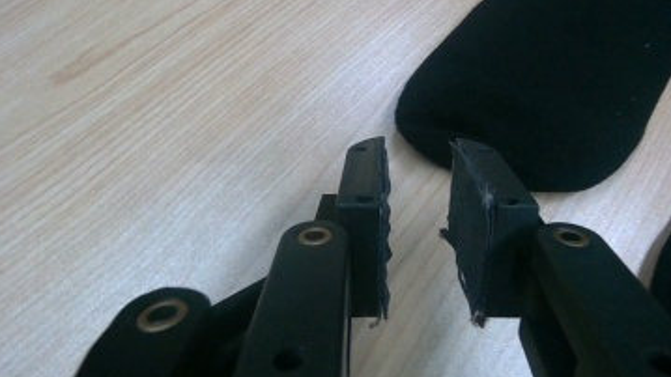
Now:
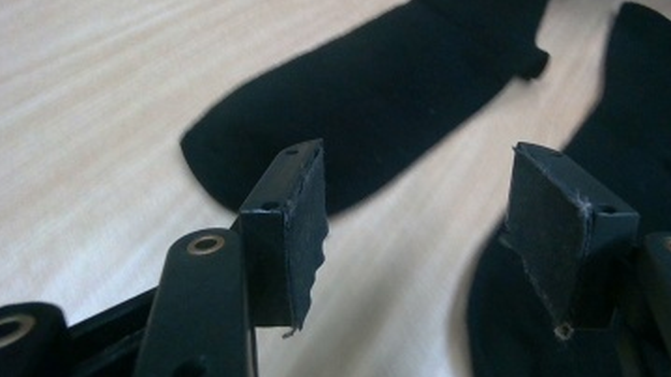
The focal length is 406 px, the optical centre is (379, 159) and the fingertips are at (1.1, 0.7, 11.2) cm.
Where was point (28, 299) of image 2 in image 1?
[180, 284]
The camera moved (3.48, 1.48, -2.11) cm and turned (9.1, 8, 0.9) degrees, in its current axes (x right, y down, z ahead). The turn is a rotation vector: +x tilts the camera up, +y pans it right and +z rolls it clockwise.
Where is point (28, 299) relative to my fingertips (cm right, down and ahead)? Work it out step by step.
Match in image 1: (180, 284)
Lens distortion: small
Corrected for the turn = (180, 284) rotated by (-9.1, -8, -0.9) degrees = (89, 378)
Shift in y = 378 − 299 = 79 px
Pixels from centre = 378 − 159 = 219 px
Depth = (focal length × move down − pixels from centre × move ahead) ÷ shift = (406 × 1.48 − 219 × (-2.11)) ÷ 79 = (600.88 − (-462.09)) ÷ 79 = 1062.97 ÷ 79 = 13.5 cm
Right of the camera = (x − centre x) × depth ÷ focal length = (28 − 379) × 13.5 ÷ 406 = -11.7 cm
Down from the camera = (y − centre y) × depth ÷ focal length = (299 − 159) × 13.5 ÷ 406 = 4.7 cm
Offset = (right, down, depth) − fingertips = (-11.7, 4.7, 13.5) − (1.1, 0.7, 11.2) = (-12.8, 4.0, 2.3) cm
Is that point where the fingertips would close? no
